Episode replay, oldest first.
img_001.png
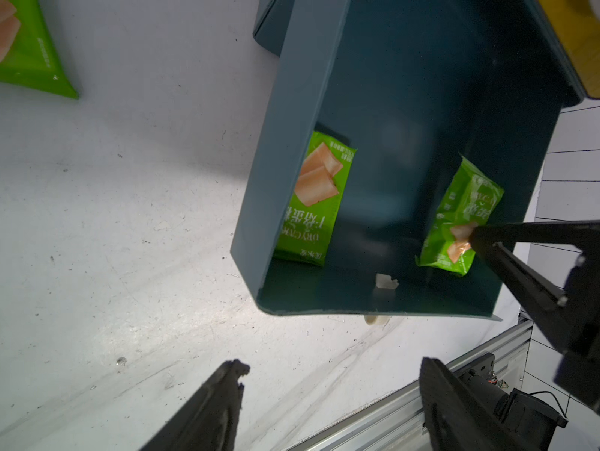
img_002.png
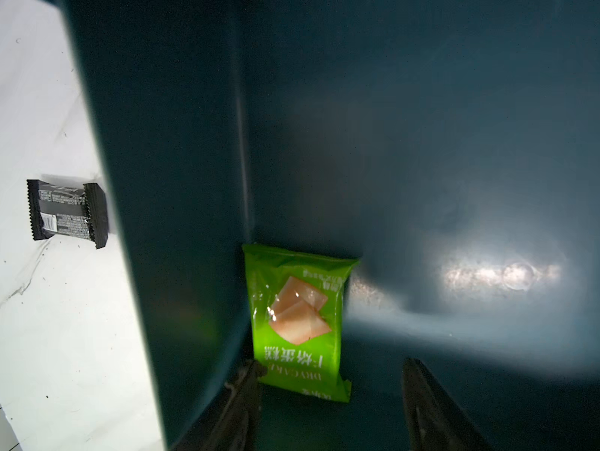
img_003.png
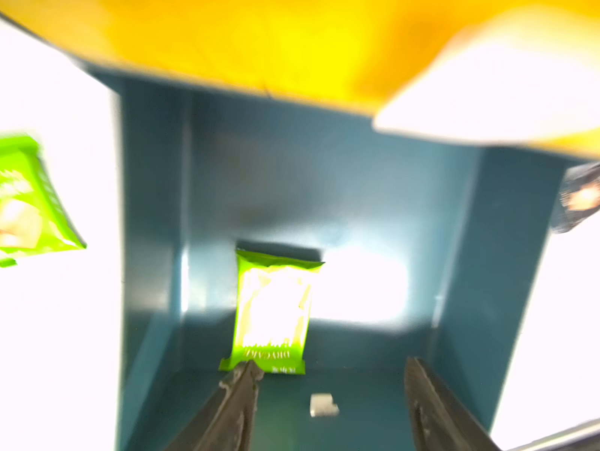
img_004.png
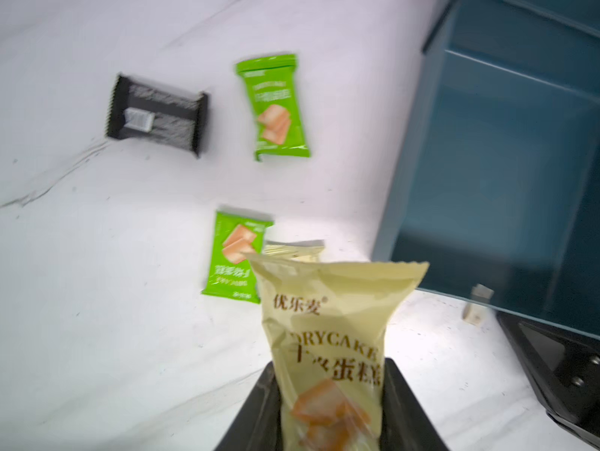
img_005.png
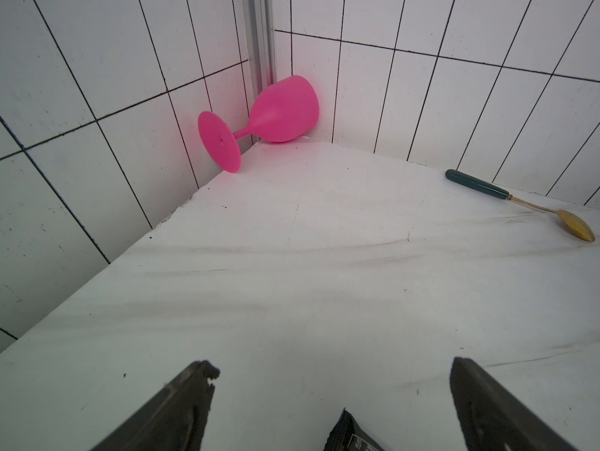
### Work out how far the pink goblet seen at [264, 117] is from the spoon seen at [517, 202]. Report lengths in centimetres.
39.0 centimetres.

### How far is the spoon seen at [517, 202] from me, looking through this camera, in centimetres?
34.0 centimetres.

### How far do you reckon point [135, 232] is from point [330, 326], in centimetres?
25.5 centimetres.

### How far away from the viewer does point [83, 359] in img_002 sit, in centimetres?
31.0 centimetres.

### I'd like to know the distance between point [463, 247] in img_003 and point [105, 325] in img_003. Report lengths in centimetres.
29.0 centimetres.

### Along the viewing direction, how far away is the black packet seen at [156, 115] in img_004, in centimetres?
22.7 centimetres.

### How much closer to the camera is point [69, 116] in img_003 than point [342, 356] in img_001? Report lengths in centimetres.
9.3 centimetres.

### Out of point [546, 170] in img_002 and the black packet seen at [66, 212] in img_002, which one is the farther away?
The black packet seen at [66, 212] in img_002.

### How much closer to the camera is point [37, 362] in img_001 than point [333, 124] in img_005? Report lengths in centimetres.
26.2 centimetres.

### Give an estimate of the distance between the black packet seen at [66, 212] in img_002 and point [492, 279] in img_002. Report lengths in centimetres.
31.8 centimetres.

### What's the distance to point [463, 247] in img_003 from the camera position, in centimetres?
17.0 centimetres.

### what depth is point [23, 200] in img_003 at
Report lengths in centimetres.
19.4 centimetres.

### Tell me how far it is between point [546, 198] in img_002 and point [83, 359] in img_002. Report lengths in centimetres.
43.2 centimetres.

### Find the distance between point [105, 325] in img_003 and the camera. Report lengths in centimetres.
22.5 centimetres.

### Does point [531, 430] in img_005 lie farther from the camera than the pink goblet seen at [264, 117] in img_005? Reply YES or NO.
NO.

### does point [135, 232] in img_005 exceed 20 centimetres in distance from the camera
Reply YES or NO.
YES.

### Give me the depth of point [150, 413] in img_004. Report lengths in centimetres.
25.4 centimetres.

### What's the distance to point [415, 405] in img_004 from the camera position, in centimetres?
6.7 centimetres.

